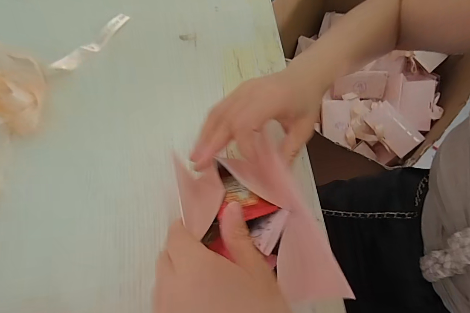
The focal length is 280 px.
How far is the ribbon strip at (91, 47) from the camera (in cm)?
40.3
